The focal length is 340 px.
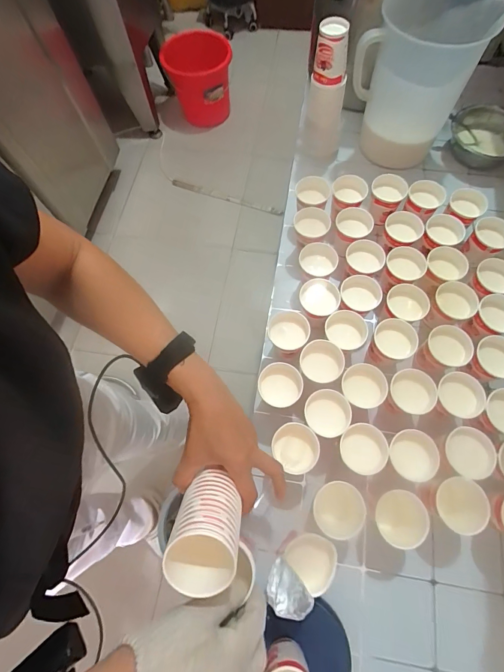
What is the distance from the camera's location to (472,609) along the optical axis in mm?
478

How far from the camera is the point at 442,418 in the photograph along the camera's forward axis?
54.7 cm

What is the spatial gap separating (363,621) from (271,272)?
4.557 ft

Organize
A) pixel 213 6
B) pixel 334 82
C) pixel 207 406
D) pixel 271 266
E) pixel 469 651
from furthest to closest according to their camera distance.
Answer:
pixel 213 6 → pixel 271 266 → pixel 334 82 → pixel 469 651 → pixel 207 406

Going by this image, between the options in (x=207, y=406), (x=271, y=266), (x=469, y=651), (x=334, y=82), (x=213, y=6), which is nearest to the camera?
(x=207, y=406)

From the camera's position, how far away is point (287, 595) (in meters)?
0.401

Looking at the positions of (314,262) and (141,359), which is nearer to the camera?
(141,359)

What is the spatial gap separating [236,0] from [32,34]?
4.339ft

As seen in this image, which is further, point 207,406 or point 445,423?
point 445,423

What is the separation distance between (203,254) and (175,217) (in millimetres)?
253

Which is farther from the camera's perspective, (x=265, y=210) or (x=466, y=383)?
(x=265, y=210)

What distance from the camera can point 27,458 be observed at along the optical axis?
23.0cm

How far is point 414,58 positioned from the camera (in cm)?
53.7

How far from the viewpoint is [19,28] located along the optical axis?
1125 mm

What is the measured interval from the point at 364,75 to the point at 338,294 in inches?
18.18

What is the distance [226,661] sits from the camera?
312 mm

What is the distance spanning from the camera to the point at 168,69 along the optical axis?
64.10 inches

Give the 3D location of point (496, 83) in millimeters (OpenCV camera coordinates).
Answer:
(693, -714, 895)

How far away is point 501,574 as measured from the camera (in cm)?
48.5

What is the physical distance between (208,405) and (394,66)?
0.664m

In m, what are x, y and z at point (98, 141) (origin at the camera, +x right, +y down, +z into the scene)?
(-0.707, -0.902, 1.561)

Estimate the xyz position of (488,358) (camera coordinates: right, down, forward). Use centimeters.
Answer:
(38.4, 3.6, 53.1)

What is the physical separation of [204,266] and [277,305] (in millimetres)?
1290
